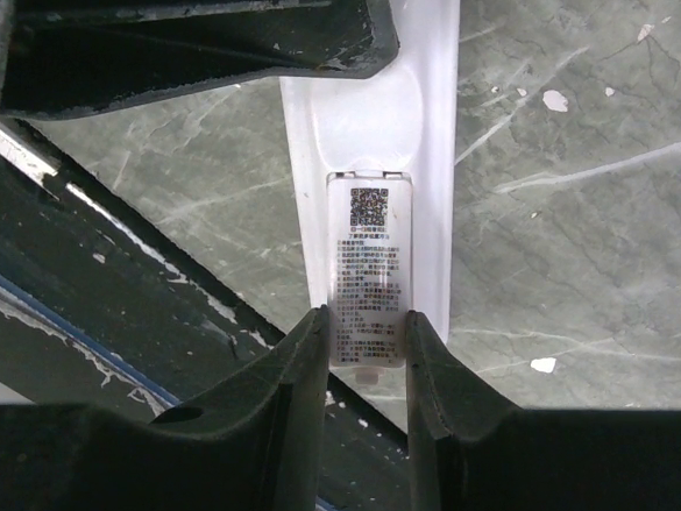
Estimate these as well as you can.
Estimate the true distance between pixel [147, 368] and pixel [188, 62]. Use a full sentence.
In the real scene, pixel [147, 368] and pixel [188, 62] are separated by 172 millimetres, point to point.
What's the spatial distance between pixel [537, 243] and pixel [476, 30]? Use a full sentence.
The Euclidean distance from pixel [537, 243] to pixel [476, 30] measures 73 millimetres.
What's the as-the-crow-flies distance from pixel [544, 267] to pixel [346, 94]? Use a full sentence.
Pixel [346, 94] lies at a distance from pixel [544, 267] of about 94 millimetres.
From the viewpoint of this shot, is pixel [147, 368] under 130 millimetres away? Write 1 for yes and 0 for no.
0
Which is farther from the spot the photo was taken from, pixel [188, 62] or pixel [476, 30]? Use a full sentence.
Checking pixel [188, 62] against pixel [476, 30], the farther from the camera turns out to be pixel [476, 30].
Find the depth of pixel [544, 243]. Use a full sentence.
Pixel [544, 243] is at a depth of 170 millimetres.
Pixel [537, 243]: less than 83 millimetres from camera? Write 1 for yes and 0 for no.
0
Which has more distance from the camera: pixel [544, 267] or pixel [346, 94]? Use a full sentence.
Of the pair pixel [346, 94] and pixel [544, 267], the one farther out is pixel [544, 267].
